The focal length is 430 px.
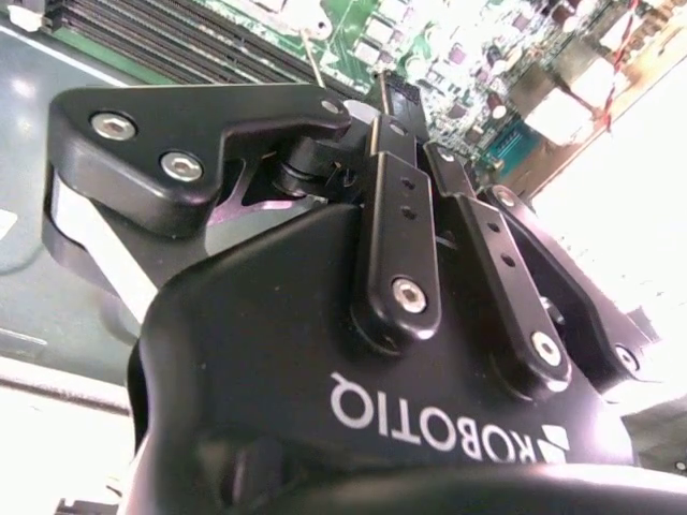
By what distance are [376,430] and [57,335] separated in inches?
4.11

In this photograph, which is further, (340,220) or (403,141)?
(403,141)

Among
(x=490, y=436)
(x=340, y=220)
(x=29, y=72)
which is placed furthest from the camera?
(x=29, y=72)

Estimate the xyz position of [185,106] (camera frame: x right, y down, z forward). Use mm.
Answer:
(-30, -29, 82)

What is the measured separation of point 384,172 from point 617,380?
6.1 cm

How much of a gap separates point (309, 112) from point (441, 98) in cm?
12.4

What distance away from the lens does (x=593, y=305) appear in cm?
9.2

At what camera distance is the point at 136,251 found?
68 millimetres

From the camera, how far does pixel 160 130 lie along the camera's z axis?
7.4 cm

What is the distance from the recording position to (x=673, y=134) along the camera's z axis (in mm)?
156

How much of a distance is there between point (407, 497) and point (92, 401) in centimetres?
9.7

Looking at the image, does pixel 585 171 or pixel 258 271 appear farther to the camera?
pixel 585 171

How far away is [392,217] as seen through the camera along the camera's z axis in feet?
0.260

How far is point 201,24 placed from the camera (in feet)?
0.597

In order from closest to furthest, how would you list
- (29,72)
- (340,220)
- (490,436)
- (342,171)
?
(490,436) < (340,220) < (342,171) < (29,72)

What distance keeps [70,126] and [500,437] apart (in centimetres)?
8.0

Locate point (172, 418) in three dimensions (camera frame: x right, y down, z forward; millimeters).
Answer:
(-19, 18, 47)

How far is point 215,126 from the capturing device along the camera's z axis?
82 mm

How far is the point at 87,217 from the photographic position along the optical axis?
0.235ft

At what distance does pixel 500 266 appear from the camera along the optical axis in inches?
3.20

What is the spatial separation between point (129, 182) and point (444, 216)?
0.217 feet

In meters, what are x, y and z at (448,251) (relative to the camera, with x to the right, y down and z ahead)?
(0.022, -0.001, 0.091)
